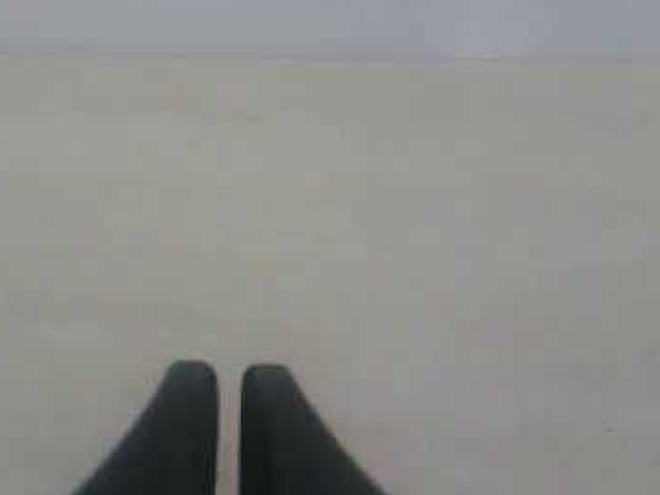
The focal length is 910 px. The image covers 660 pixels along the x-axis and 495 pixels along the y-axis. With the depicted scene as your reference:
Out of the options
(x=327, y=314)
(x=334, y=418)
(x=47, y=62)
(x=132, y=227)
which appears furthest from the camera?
(x=47, y=62)

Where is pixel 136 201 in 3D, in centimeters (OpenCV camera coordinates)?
(-10.7, -2.6, 49.5)

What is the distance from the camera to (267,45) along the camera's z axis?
641 mm

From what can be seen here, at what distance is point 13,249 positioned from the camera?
17.82 inches

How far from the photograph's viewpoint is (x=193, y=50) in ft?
2.102

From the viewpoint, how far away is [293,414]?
0.338ft

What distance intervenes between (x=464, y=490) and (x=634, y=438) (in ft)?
0.248

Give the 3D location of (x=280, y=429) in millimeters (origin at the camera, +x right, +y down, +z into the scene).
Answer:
(-5, 19, 97)

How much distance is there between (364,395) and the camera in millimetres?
383

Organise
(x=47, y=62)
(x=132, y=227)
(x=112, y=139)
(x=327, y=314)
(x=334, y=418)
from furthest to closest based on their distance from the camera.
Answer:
1. (x=47, y=62)
2. (x=112, y=139)
3. (x=132, y=227)
4. (x=327, y=314)
5. (x=334, y=418)

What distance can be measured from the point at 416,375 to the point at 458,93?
281mm

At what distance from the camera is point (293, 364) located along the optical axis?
39.6 centimetres

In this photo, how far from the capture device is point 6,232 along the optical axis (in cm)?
46.4

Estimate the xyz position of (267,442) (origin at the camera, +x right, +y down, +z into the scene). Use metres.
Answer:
(-0.006, 0.020, 0.093)

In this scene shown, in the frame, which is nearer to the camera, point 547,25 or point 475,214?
point 475,214

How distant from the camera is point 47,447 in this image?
0.349 metres

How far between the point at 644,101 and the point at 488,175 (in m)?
0.154

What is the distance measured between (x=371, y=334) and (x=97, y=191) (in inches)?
7.29

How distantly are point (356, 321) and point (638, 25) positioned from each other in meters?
0.351

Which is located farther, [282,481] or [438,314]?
[438,314]

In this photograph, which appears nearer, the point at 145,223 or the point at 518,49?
the point at 145,223

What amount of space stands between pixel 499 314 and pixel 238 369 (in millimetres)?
126

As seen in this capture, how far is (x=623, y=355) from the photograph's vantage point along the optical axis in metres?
0.414
